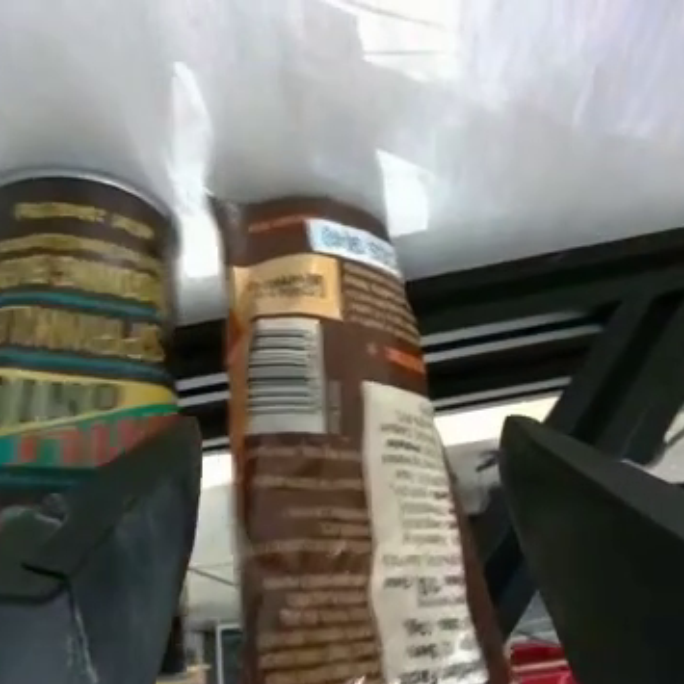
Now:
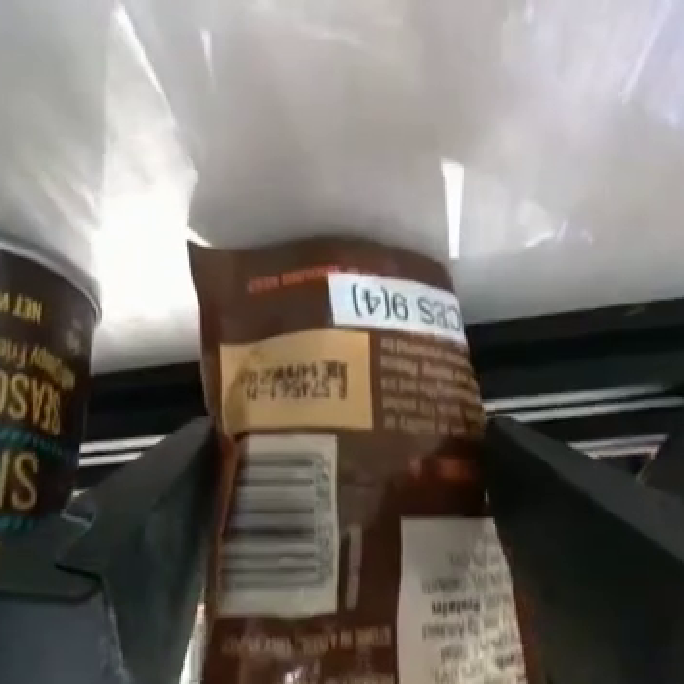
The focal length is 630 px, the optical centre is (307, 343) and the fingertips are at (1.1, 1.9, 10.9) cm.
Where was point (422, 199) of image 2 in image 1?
[367, 174]
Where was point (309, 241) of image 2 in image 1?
[292, 199]
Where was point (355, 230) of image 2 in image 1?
[323, 193]
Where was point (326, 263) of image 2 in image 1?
[305, 212]
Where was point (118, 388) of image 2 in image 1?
[185, 334]
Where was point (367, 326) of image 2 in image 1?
[334, 254]
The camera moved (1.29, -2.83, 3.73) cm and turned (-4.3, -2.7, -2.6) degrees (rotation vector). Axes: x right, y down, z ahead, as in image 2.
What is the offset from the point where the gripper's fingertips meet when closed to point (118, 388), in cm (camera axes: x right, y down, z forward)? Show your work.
In image 1: (185, 334)
Lens distortion: small
With the camera's turn undone = (185, 334) rotated by (4.3, 2.7, 2.6) degrees = (217, 282)
Disparity in y = 282 - 388 = -106 px
Pixels from centre = 282 - 343 = -61 px
Depth = (focal length * move down - pixels from centre * move ahead) / disparity = (630 * (-2.83) - (-61) * 3.73) / (-106) = (-1782.9 - (-227.53)) / (-106) = -1555.37 / (-106) = 14.7 cm
Right of the camera = (x - centre x) * depth / focal length = (118 - 307) * 14.7 / 630 = -4.4 cm
Down from the camera = (y - centre y) * depth / focal length = (388 - 343) * 14.7 / 630 = 1.1 cm
From the fingertips = (right, down, depth) - fingertips = (-4.4, 1.1, 14.7) - (1.1, 1.9, 10.9) = (-5.5, -0.8, 3.8) cm
Between the fingers? no
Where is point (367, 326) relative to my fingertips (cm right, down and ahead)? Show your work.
In image 1: (334, 254)
Lens distortion: small
With the camera's turn undone = (334, 254) rotated by (4.3, 2.7, 2.6) degrees = (370, 207)
Disparity in y = 207 - 326 = -119 px
Pixels from centre = 207 - 343 = -136 px
Depth = (focal length * move down - pixels from centre * move ahead) / disparity = (630 * (-2.83) - (-136) * 3.73) / (-119) = (-1782.9 - (-507.28)) / (-119) = -1275.62 / (-119) = 10.7 cm
Right of the camera = (x - centre x) * depth / focal length = (367 - 307) * 10.7 / 630 = 1.0 cm
Down from the camera = (y - centre y) * depth / focal length = (326 - 343) * 10.7 / 630 = -0.3 cm
From the fingertips = (right, down, depth) - fingertips = (1.0, -0.3, 10.7) - (1.1, 1.9, 10.9) = (-0.1, -2.2, -0.2) cm
Between the fingers? no
